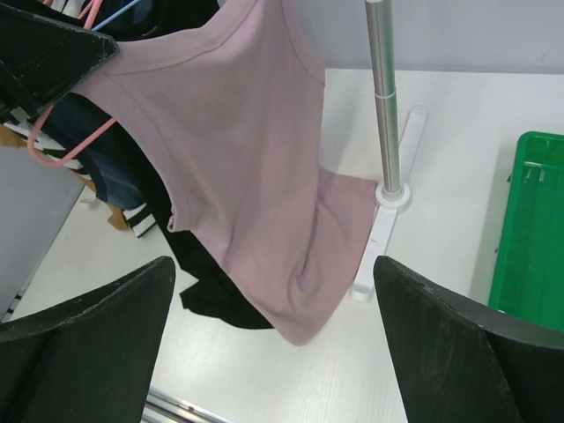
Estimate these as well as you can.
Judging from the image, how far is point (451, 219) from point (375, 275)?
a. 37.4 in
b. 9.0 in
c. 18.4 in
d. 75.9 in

c

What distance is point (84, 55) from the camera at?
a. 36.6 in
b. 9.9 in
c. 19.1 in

b

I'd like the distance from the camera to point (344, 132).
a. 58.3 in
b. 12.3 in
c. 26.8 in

c

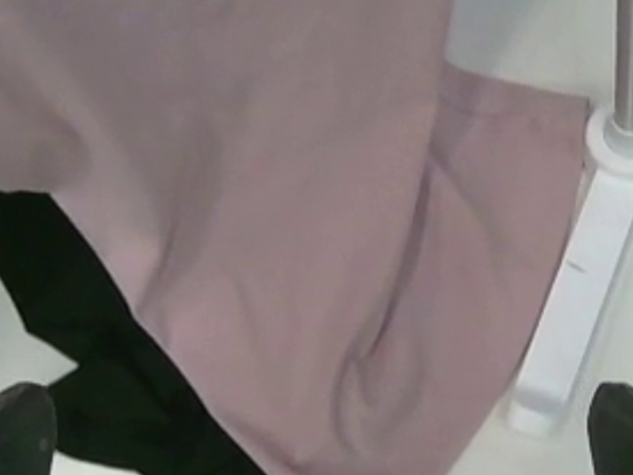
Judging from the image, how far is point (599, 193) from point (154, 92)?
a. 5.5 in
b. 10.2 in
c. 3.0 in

b

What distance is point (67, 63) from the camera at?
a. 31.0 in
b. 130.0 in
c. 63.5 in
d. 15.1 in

d

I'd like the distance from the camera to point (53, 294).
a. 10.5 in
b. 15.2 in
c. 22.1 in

c

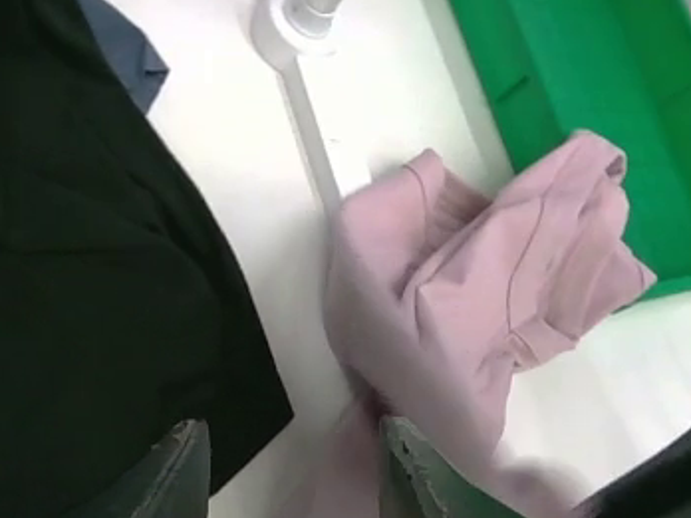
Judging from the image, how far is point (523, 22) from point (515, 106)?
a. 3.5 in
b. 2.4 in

b

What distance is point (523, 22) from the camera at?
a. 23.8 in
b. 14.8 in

a

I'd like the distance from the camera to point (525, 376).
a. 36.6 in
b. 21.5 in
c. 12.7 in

b

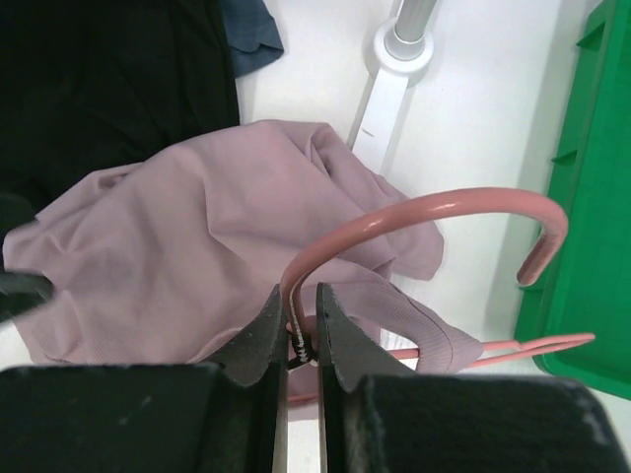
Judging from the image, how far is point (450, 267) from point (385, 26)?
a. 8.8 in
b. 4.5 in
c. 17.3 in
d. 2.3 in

a

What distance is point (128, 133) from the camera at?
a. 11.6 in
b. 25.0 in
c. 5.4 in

a

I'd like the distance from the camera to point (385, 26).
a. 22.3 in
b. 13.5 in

b

